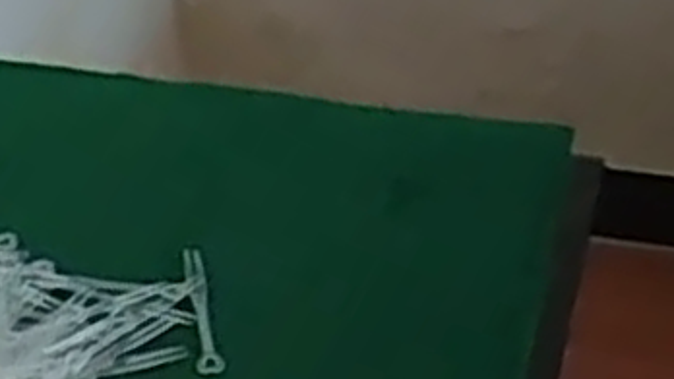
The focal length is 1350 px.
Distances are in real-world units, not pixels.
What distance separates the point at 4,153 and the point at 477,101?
1.175 meters

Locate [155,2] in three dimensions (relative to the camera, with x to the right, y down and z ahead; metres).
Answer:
(-0.230, -0.236, 1.733)

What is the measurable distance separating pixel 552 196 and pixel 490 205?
0.102 ft

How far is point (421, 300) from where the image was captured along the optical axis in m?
0.641

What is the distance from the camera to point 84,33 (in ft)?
5.516

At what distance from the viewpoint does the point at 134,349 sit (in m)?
0.610

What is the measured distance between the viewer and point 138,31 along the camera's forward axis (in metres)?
1.731

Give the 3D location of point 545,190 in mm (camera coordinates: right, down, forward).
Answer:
(104, 1, 679)

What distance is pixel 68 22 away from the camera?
5.384 feet

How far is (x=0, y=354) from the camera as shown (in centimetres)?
60.1

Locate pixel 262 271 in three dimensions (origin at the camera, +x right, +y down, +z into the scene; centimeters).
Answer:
(-3.6, 4.0, 65.5)

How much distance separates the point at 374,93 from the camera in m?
1.836

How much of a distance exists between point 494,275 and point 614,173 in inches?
44.09

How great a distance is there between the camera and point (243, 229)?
2.242 ft

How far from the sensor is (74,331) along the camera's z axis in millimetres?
623
